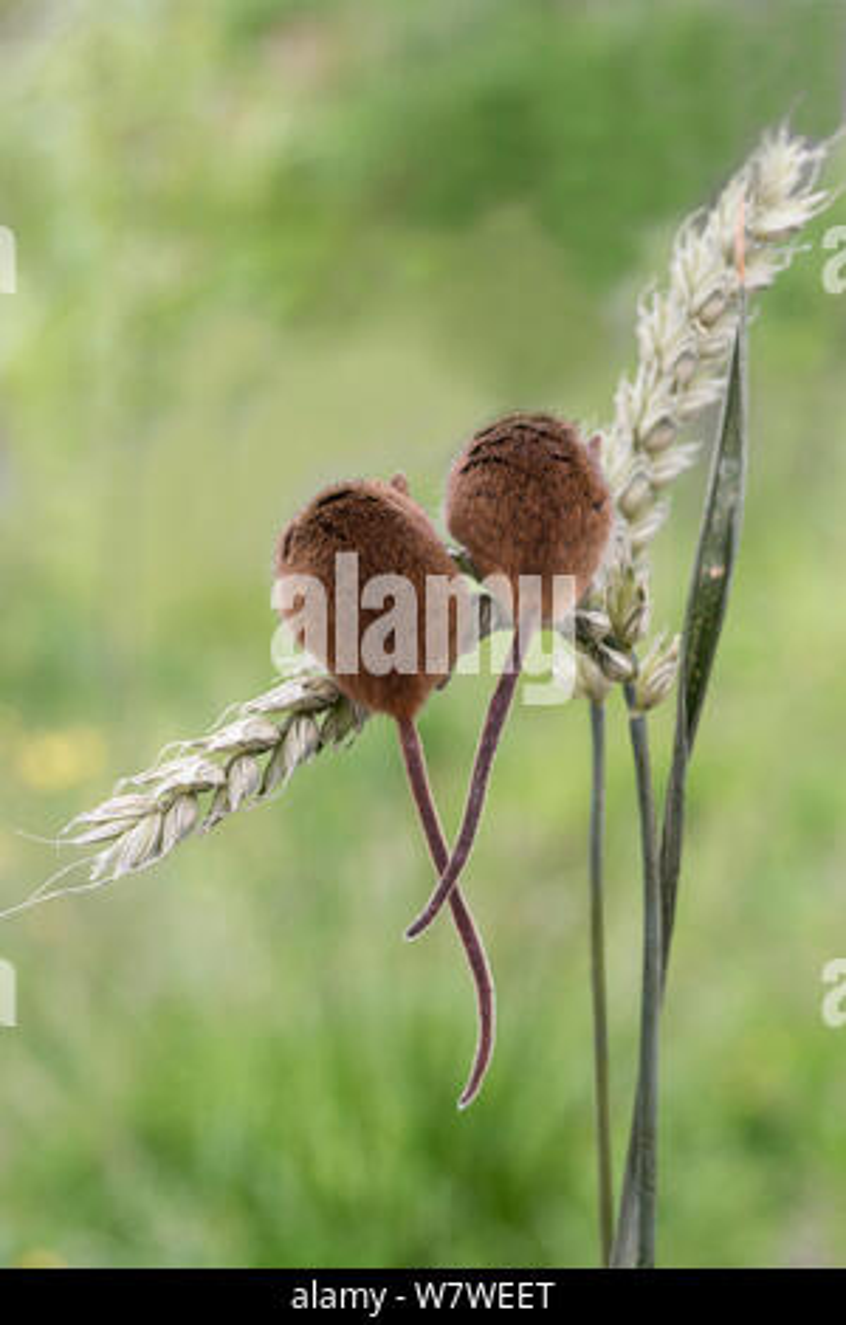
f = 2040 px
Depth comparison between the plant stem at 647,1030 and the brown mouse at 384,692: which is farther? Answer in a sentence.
The more distant is the plant stem.
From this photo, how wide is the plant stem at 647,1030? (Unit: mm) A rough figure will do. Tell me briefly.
The plant stem at 647,1030: about 3 mm.
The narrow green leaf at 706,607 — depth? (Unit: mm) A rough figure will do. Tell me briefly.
About 345 mm.
